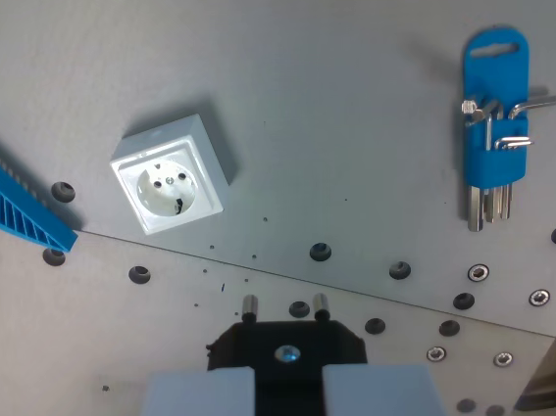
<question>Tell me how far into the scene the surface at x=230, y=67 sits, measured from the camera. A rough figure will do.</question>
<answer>424 mm</answer>
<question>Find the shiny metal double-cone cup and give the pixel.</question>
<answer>Not in the image</answer>
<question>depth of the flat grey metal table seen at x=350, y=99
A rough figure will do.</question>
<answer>436 mm</answer>
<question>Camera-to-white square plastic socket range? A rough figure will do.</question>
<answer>425 mm</answer>
